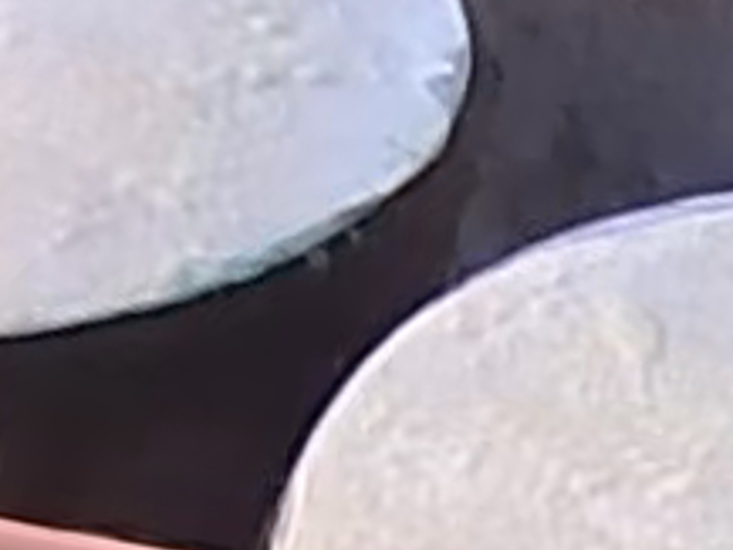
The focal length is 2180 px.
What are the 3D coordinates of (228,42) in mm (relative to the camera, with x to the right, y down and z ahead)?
(-59, -100, 937)

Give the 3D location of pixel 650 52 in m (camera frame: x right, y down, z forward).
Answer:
(0.193, -0.151, 1.465)

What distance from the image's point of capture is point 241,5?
96.5 centimetres

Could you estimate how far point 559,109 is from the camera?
1479 mm

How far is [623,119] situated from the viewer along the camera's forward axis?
58.41 inches

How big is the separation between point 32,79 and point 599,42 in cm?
64.3

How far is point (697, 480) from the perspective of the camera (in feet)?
2.296

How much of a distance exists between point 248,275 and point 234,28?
160 mm

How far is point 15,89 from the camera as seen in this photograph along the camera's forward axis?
2.976ft

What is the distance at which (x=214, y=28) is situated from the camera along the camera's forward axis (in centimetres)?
94.9

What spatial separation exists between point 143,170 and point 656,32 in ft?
2.218

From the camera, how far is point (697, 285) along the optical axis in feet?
2.574

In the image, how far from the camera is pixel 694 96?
1467mm

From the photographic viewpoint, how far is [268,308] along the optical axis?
81.3 cm

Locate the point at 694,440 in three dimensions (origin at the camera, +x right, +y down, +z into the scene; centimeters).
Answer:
(10.8, 5.4, 71.4)
